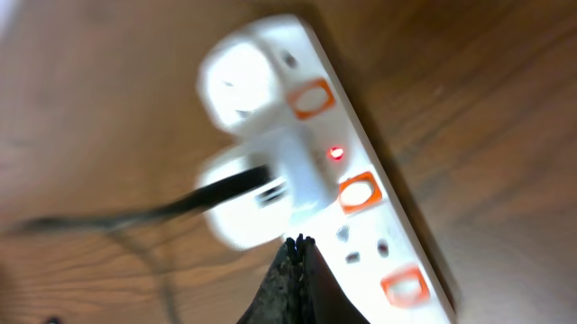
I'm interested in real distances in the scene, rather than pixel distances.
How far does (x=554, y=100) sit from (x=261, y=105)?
0.136 metres

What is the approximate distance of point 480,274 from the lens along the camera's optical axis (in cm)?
15.3

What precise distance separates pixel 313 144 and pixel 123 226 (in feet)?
0.815

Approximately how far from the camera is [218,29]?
0.198 metres

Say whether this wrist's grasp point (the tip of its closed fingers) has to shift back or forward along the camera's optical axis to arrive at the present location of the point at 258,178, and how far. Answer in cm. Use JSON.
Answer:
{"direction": "forward", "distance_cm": 3.6}

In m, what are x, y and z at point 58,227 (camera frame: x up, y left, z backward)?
(-0.083, 0.281, -0.358)

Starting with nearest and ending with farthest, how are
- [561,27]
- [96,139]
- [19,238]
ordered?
[561,27]
[96,139]
[19,238]

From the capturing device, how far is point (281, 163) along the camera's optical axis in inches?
5.03

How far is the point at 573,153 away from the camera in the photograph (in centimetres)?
12.8

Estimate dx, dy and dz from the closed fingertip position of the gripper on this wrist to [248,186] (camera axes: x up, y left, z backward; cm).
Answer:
(2.3, 1.7, -3.9)

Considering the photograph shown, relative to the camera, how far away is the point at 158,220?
0.268m

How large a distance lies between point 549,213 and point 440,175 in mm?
48

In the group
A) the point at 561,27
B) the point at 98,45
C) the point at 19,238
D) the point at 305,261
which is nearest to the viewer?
the point at 305,261

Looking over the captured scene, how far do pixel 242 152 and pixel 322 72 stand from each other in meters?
0.060

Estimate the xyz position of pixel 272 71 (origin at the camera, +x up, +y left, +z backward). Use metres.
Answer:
(0.048, 0.007, -0.157)

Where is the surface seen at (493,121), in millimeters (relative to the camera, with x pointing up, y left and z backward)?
(18, -99, -138)

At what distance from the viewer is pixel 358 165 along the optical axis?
15.2cm

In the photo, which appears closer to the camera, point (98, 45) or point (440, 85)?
point (440, 85)

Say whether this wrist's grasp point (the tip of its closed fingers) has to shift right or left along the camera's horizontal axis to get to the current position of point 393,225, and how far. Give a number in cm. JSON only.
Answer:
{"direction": "right", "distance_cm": 5.6}

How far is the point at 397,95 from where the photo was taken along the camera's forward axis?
0.156m

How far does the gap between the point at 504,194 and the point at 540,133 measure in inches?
1.26

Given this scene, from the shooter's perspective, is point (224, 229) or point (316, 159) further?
point (224, 229)

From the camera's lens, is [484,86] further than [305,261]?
Yes

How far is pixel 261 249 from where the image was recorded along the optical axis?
0.717 feet

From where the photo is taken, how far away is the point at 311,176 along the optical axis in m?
0.127

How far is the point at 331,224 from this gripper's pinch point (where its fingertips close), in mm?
69

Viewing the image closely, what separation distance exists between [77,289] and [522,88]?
1.572 ft
